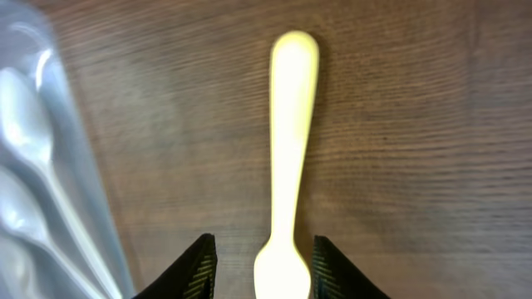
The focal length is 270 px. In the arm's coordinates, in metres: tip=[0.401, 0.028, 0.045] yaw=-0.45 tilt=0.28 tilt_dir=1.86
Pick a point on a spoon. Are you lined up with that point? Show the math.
Spoon: pixel (281, 270)
Spot straight below the gripper: (281, 197)
Offset right in the image: about 0.000 m
Offset up in the image: about -0.044 m
Image right, in the arm's axes = (cos(yaw), sin(yaw)) = (cos(-0.45), sin(-0.45)) = (0.900, -0.435)
Image up, in the arm's axes = (-sin(yaw), cos(yaw)) = (0.435, 0.900)
Move = offset right * image right + offset up * image up = 0.000 * (0.900, -0.435) + (-0.044) * (0.435, 0.900) = (-0.019, -0.040) m
New position = tip + move = (0.401, 0.028) + (-0.019, -0.040) = (0.382, -0.012) m
Length of the move = sqrt((-0.019)^2 + (-0.040)^2) = 0.044 m
Lined up (within 0.02 m)? 0.044 >= 0.02, so no
